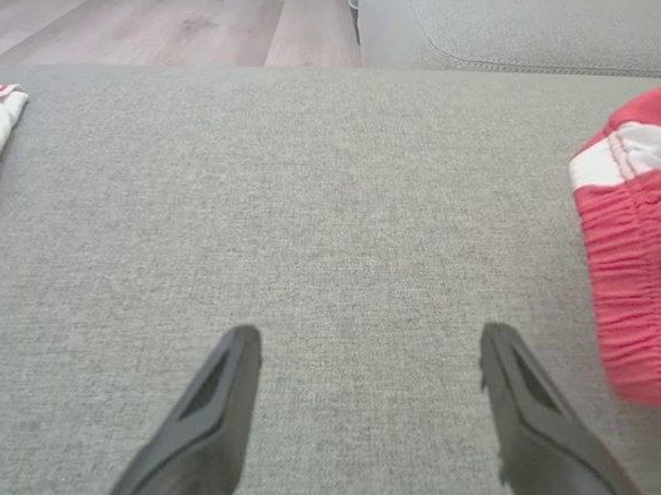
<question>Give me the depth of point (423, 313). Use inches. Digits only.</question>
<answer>7</answer>
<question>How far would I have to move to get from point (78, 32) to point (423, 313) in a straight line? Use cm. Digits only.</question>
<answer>197</answer>
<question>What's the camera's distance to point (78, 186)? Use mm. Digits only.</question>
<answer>248</answer>
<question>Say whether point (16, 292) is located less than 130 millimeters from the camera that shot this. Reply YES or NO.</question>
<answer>NO</answer>
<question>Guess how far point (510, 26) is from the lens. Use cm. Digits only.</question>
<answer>62</answer>
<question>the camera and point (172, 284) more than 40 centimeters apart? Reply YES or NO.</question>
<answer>NO</answer>
